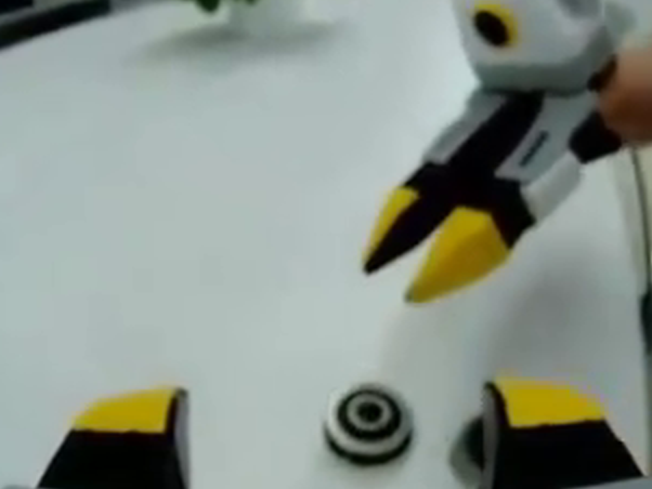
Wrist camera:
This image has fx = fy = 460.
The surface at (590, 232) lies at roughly 14.0 inches from the camera.
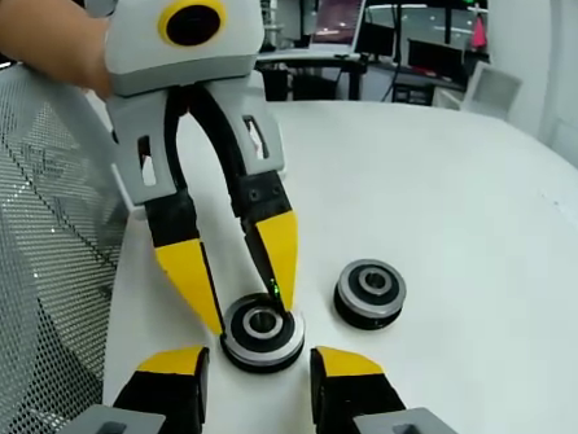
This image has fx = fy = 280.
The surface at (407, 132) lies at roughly 17.5 inches from the camera.
